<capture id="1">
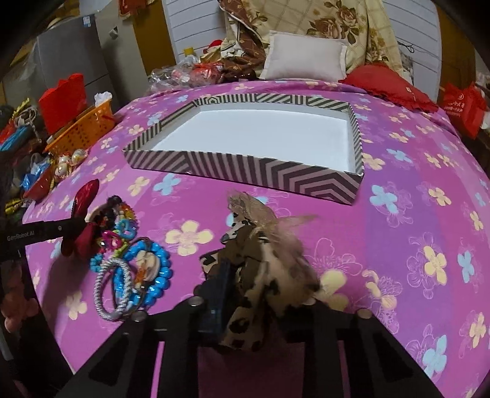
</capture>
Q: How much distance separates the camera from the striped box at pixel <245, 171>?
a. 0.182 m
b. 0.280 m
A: a. 0.182 m
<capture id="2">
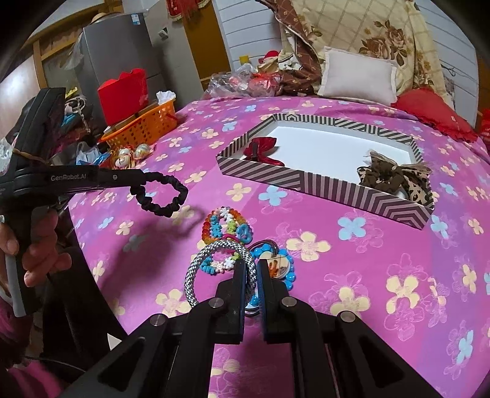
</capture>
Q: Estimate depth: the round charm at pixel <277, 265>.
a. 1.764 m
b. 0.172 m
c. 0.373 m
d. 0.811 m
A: b. 0.172 m
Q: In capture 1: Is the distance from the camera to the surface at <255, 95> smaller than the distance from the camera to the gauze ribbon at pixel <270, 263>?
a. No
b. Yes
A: a. No
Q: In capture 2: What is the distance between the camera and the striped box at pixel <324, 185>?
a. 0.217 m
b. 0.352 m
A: a. 0.217 m
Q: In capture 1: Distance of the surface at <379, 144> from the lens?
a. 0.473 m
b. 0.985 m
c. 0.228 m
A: c. 0.228 m
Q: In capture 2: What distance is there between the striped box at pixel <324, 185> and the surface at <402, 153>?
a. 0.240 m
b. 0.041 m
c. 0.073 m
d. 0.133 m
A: a. 0.240 m
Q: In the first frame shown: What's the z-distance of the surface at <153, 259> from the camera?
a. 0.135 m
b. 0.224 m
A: a. 0.135 m
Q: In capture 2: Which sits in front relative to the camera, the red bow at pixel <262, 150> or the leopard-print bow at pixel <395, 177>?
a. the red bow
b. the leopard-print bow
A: b. the leopard-print bow
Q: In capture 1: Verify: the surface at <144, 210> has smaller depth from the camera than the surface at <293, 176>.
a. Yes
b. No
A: b. No
